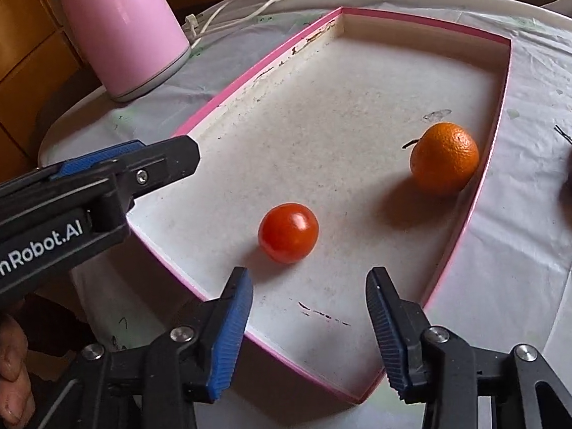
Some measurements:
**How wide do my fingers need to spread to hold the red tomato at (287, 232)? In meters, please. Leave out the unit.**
0.029

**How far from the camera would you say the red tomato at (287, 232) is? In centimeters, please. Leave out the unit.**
13.8

